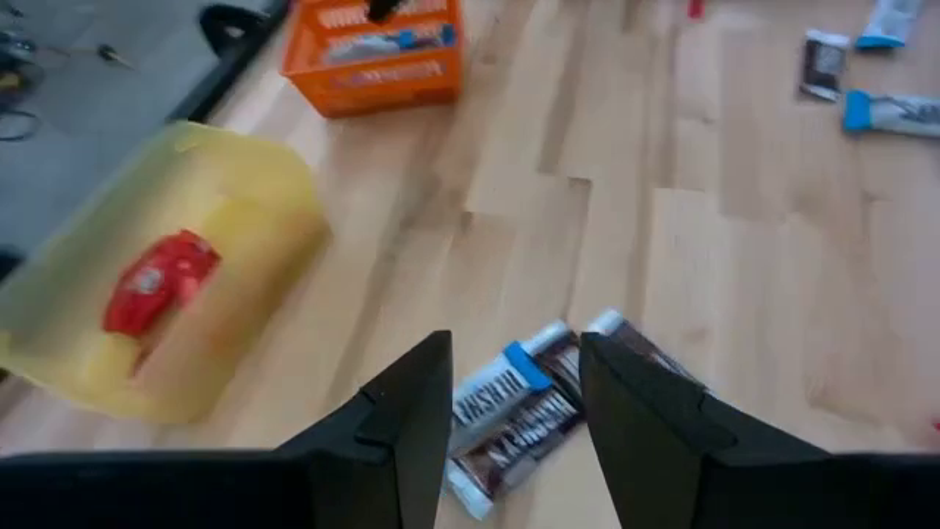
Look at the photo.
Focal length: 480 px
Distance from the jaw tips to the orange basket @ (413,78) along the approach axis?
[a] 32.3 cm [b] 53.3 cm
-> [a] 32.3 cm
What distance along the pointing axis separates the jaws from the yellow bin @ (213,182)?
[a] 7.3 cm [b] 27.7 cm [c] 14.2 cm [d] 3.7 cm
-> [b] 27.7 cm
distance left right from fingers to the yellow bin @ (213,182)?
[a] left by 21.7 cm [b] right by 21.7 cm
-> [a] left by 21.7 cm
Lining up with the orange basket @ (413,78) — what's the left/right and up/down move for the gripper?
[a] right by 6.1 cm; down by 6.9 cm [b] right by 6.1 cm; up by 6.9 cm [c] left by 6.1 cm; up by 6.9 cm [d] left by 6.1 cm; down by 6.9 cm
-> [c] left by 6.1 cm; up by 6.9 cm
